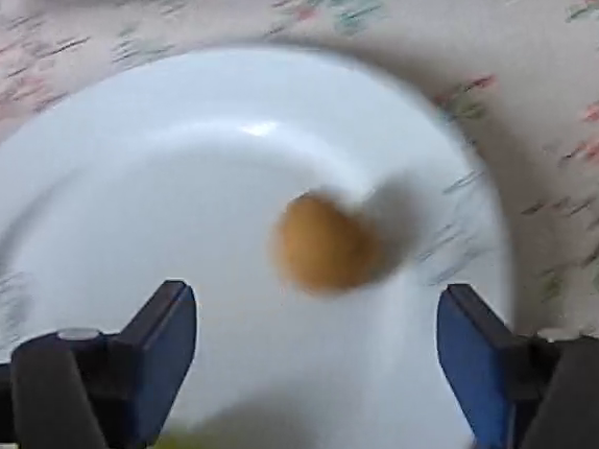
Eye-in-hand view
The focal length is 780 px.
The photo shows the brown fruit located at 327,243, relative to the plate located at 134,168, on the right.
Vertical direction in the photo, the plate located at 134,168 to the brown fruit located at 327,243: down.
